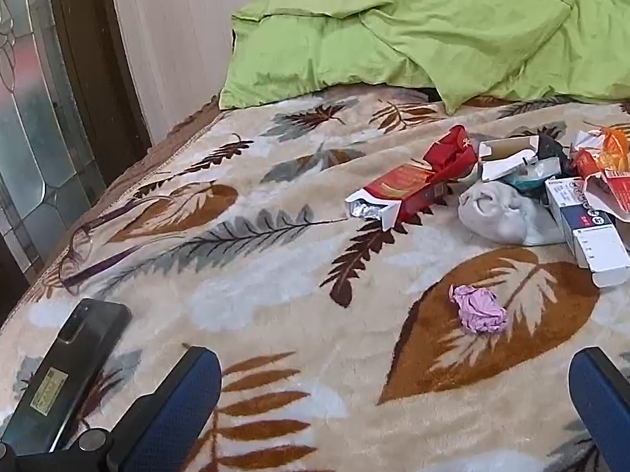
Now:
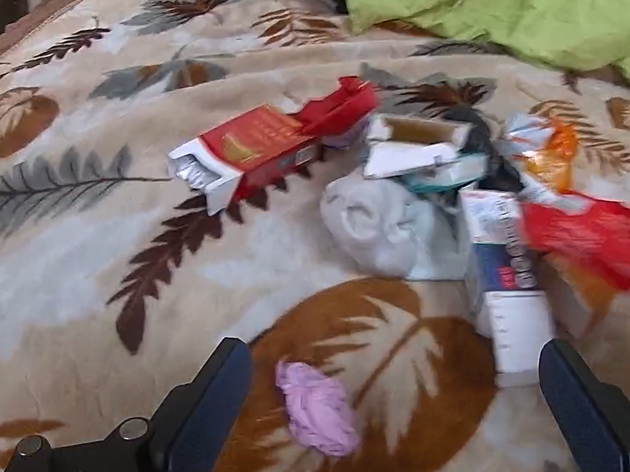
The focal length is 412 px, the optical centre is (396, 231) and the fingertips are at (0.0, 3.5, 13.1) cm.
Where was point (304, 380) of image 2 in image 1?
[468, 290]
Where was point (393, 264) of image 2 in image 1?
[512, 231]
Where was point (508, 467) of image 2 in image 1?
[615, 336]
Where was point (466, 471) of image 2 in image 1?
[586, 340]
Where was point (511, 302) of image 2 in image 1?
[591, 233]
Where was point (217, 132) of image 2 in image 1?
[375, 183]
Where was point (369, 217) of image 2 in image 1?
[491, 200]
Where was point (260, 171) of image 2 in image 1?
[412, 201]
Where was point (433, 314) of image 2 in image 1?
[547, 261]
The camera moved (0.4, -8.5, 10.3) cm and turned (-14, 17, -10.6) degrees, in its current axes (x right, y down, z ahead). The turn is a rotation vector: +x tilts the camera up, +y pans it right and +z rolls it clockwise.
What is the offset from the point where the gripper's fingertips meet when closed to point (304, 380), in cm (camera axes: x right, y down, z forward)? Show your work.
Same point in image 1: (468, 290)
Lens distortion: small
Corrected for the turn = (468, 290) rotated by (14, -17, 10.6) degrees = (342, 189)
Disparity in y = 189 - 380 = -191 px
Pixels from centre = 189 - 231 = -42 px
Depth = (focal length * move down - pixels from centre * move ahead) / disparity = (412 * (-8.5) - (-42) * 10.3) / (-191) = (-3502 - (-432.6)) / (-191) = -3069.4 / (-191) = 16.1 cm
Right of the camera: about -3.8 cm
Down from the camera: about 6.3 cm
Offset = (right, down, depth) - fingertips = (-3.8, 6.3, 16.1) - (0.0, 3.5, 13.1) = (-3.8, 2.8, 3.0) cm
Between the fingers? no
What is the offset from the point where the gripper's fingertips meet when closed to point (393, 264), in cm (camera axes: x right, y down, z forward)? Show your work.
Same point in image 1: (512, 231)
Lens distortion: small
Corrected for the turn = (512, 231) rotated by (14, -17, 10.6) degrees = (396, 140)
Disparity in y = 140 - 264 = -124 px
Pixels from centre = 140 - 231 = -91 px
Depth = (focal length * move down - pixels from centre * move ahead) / disparity = (412 * (-8.5) - (-91) * 10.3) / (-124) = (-3502 - (-937.3)) / (-124) = -2564.7 / (-124) = 20.7 cm
Right of the camera = (x - centre x) * depth / focal length = (393 - 396) * 20.7 / 412 = -0.2 cm
Down from the camera = (y - centre y) * depth / focal length = (264 - 231) * 20.7 / 412 = 1.7 cm
Offset = (right, down, depth) - fingertips = (-0.2, 1.7, 20.7) - (0.0, 3.5, 13.1) = (-0.2, -1.8, 7.6) cm
Between the fingers? no
